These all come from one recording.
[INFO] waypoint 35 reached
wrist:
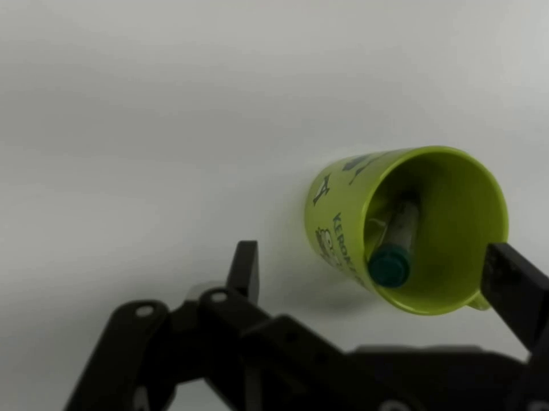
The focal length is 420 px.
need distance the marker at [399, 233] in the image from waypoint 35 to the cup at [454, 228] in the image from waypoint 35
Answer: The distance is about 4.8 centimeters.
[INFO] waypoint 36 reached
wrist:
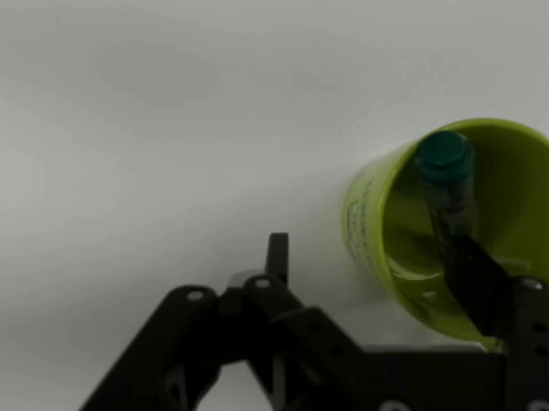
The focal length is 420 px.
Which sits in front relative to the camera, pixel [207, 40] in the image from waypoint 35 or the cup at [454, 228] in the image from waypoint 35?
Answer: It's the cup at [454, 228] in the image from waypoint 35.
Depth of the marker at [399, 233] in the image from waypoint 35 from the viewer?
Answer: Approximately 19.6 centimeters.
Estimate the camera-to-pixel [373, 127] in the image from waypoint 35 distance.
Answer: The camera is 28.5 centimeters from pixel [373, 127] in the image from waypoint 35.
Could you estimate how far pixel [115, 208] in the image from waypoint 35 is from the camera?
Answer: Roughly 25.6 centimeters.
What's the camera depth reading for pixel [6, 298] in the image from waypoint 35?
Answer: 24.8 centimeters.
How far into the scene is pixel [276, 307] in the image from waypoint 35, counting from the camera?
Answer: The camera is 28.3 centimeters from pixel [276, 307] in the image from waypoint 35.
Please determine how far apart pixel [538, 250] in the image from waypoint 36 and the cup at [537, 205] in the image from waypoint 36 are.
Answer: Estimated: 1.9 centimeters.
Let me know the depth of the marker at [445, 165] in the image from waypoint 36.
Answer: Maybe 13.3 centimeters.
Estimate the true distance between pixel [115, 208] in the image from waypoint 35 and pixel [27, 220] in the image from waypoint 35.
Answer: Close to 4.7 centimeters.
